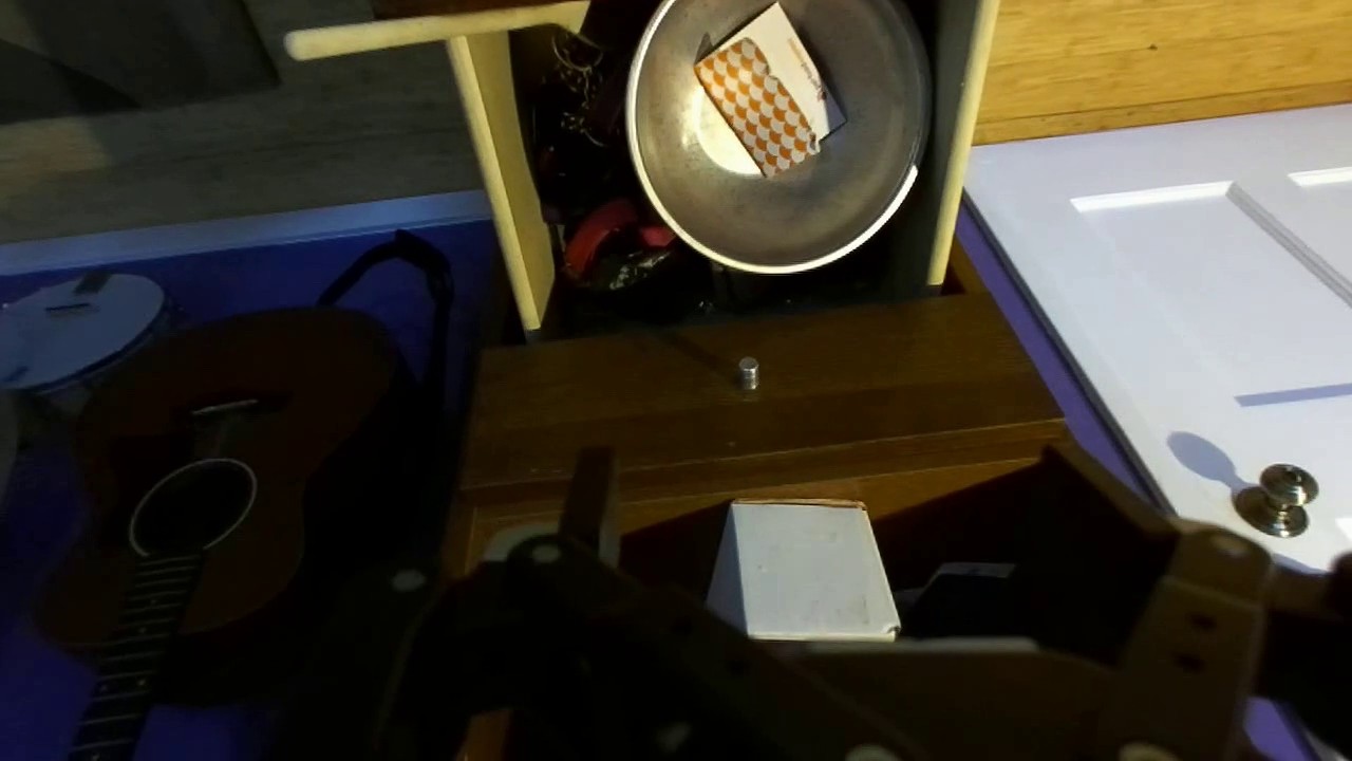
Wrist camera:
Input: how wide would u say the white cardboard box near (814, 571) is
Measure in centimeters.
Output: 10 cm.
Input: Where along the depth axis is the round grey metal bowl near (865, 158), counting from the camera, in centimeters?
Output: 53 cm.
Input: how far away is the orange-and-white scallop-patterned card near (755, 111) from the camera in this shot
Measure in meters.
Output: 0.53 m.
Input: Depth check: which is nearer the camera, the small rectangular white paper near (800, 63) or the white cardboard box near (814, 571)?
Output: The white cardboard box.
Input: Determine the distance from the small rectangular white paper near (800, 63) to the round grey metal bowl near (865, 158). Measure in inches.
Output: 3 in.
